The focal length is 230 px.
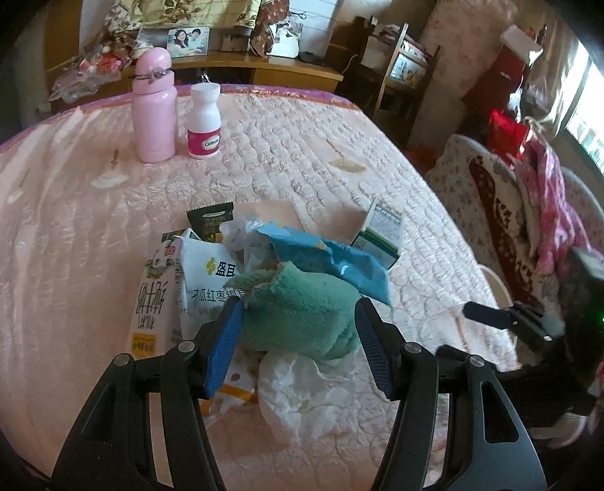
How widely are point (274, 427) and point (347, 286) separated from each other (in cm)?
10.2

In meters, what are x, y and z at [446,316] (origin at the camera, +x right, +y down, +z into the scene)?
(0.189, 0.089, 0.244)

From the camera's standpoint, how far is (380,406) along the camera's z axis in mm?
169

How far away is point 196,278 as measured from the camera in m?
0.138

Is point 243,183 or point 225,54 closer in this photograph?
point 243,183

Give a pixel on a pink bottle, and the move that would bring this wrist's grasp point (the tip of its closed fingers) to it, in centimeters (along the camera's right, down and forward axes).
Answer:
(154,109), offset (-18.1, -20.6, 8.0)

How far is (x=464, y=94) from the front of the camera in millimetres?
1065

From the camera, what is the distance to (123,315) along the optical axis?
0.160 metres

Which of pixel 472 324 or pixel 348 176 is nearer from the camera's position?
pixel 472 324

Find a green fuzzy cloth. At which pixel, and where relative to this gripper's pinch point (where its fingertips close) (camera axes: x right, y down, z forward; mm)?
[299,308], offset (0, -2, -10)

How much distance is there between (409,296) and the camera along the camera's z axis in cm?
24.8

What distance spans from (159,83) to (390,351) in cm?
33.0

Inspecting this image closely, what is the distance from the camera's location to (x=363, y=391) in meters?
0.175

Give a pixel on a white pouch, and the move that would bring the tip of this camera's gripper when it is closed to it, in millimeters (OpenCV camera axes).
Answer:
(205, 276), offset (-61, -15, 13)

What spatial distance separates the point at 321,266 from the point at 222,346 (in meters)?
0.106

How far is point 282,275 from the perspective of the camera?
119 mm

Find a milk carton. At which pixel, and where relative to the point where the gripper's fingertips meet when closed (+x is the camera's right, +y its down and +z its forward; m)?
[150, 301], offset (-0.107, 0.005, 0.008)

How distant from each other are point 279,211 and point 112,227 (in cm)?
20.5

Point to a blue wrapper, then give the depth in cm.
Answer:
(336, 261), 17.5 cm

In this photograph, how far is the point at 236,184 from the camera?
0.934 ft

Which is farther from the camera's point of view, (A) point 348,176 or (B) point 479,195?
(B) point 479,195

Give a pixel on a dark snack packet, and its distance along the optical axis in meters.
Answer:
(211, 223), 0.220 meters

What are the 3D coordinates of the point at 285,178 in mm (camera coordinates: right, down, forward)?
(-19, -95, 314)
